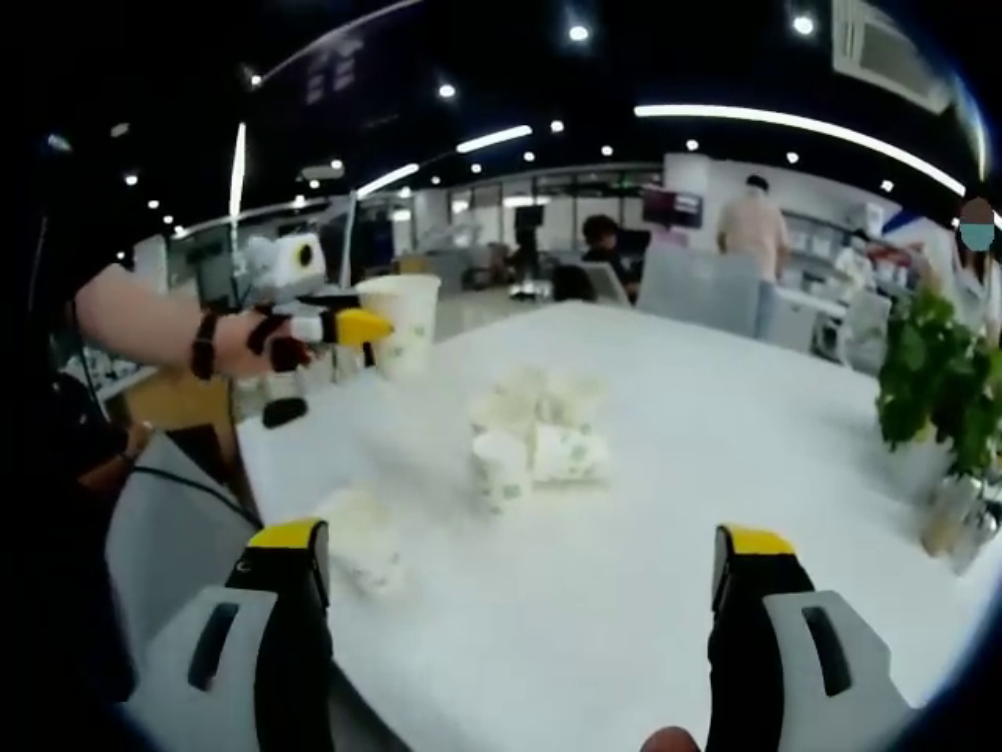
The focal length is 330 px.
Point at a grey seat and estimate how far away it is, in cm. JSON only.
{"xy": [691, 285], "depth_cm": 102.8}
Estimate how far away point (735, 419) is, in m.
0.478
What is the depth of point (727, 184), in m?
3.572
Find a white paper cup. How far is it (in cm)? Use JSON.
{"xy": [569, 453], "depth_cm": 35.3}
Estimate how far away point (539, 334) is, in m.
0.904
